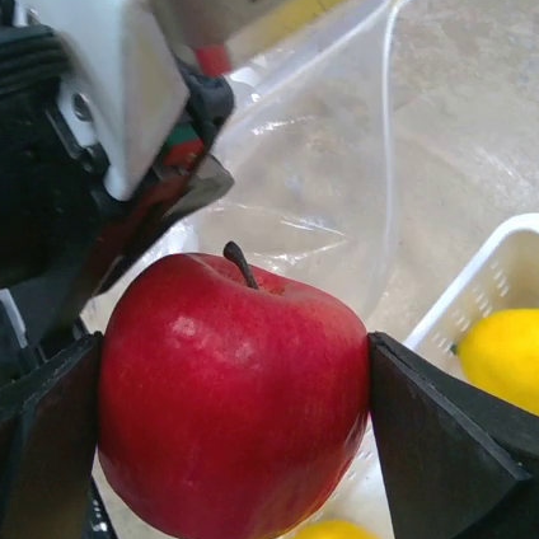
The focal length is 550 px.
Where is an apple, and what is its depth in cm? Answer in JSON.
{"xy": [235, 364], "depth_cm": 10.6}
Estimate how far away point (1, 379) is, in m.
0.443
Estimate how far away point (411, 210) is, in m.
0.368
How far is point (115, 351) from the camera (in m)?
0.118
